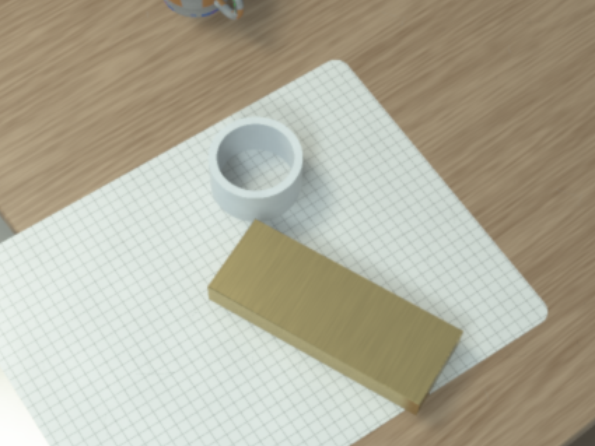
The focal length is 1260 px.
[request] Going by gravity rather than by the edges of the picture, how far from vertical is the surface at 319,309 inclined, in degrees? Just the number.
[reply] 90
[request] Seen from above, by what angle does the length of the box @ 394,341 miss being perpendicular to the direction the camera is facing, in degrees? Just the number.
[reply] 31
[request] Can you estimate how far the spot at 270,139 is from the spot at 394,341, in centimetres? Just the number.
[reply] 25.0
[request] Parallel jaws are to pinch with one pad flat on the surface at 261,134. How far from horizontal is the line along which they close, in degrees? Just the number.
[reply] 0
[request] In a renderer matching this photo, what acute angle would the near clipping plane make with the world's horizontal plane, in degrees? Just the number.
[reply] 28
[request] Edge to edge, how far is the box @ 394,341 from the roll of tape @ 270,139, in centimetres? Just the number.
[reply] 1.2
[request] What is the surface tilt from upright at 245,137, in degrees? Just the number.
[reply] 0
